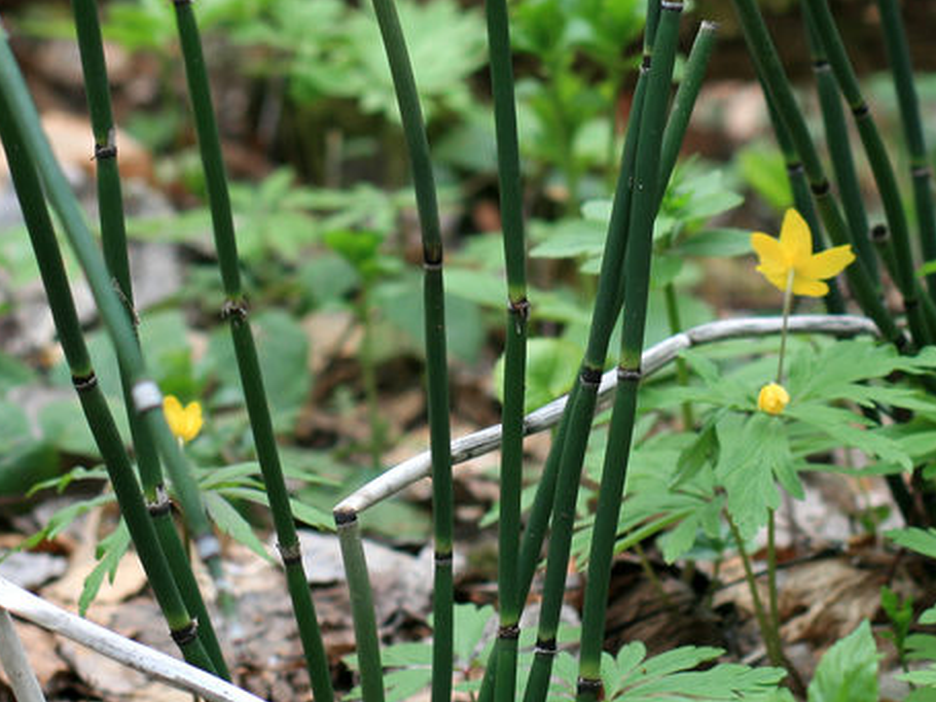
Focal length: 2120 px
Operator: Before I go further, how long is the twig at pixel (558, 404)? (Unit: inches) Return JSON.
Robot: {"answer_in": 5}
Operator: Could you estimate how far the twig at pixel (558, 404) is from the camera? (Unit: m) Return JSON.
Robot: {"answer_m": 0.48}
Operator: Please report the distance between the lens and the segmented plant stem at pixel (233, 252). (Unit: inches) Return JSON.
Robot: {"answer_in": 17}
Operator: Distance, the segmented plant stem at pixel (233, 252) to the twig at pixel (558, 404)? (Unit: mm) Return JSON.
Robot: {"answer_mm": 86}
